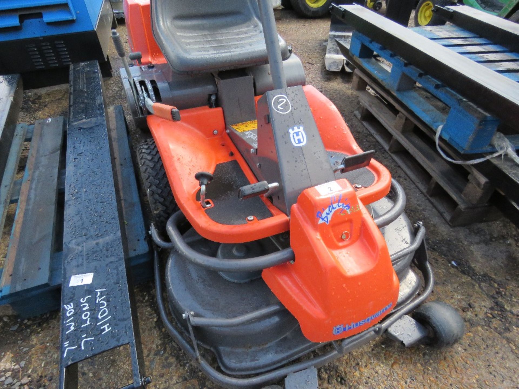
What is the longest dimension of the tubular bumper bar at (274, 256)? (Unit: m) Answer: 0.91 metres
Grasp planning: width of the wooden plank at (425, 180)? (Unit: m) Answer: 0.09 metres
In this image, is the black rubber foot mat at (230, 198) narrower than 0.4 metres? (Y/N) Answer: Y
hey which is further back, the black rubber foot mat at (230, 198) or the tubular bumper bar at (274, 256) Answer: the black rubber foot mat
